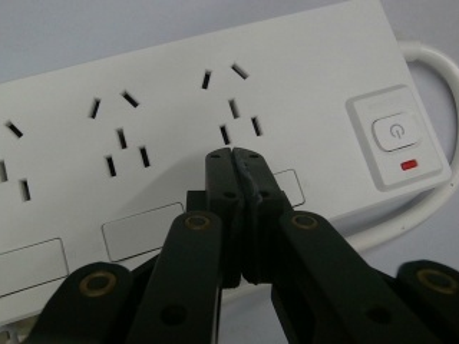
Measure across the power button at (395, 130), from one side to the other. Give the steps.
Real span ~ 1.3 cm
Edges: (391, 116), (401, 148)
Apparent span = sqrt((401 - 391)**2 + (148 - 116)**2) = 34 px
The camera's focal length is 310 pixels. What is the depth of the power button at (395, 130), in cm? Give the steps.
Distance from the camera = focal length * real span / apparent span = 310 * 1.3 / 34 = 11.9 cm
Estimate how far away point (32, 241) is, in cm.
10.9
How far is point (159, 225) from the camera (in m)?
0.111
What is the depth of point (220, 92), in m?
0.121
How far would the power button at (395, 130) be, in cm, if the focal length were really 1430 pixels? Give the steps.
Distance from the camera = focal length * real span / apparent span = 1430 * 1.3 / 34 = 54.7 cm
